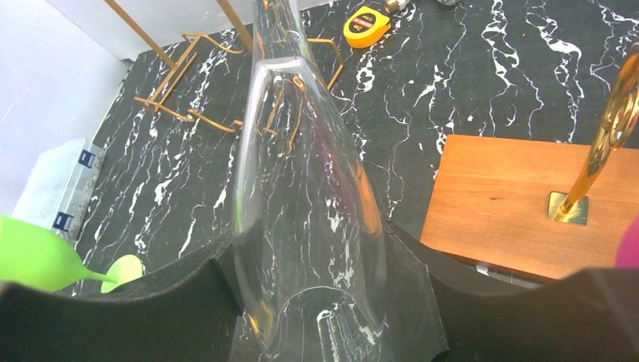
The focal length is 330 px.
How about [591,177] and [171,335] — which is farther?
[591,177]

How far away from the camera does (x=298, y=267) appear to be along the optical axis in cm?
9.1

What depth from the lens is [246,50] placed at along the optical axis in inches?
22.63

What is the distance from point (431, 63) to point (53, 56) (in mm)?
758

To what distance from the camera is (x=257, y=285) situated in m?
0.10

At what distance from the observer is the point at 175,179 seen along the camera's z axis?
0.50m

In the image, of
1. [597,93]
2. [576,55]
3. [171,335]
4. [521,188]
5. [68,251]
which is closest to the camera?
[171,335]

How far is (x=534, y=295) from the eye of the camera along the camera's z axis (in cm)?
4.2

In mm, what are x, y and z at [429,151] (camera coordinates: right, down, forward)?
(118, -35, 353)

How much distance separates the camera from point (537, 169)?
282 millimetres

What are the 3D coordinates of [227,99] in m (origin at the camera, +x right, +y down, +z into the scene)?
(-0.153, -0.139, 0.536)

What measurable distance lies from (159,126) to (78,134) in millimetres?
289

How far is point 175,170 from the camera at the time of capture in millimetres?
509

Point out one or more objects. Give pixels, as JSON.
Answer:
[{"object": "clear wine glass", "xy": [301, 173]}]

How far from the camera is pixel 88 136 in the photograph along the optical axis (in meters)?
0.74

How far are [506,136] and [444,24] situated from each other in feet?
0.62

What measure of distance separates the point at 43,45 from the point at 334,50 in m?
0.62

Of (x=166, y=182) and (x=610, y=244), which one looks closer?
(x=610, y=244)
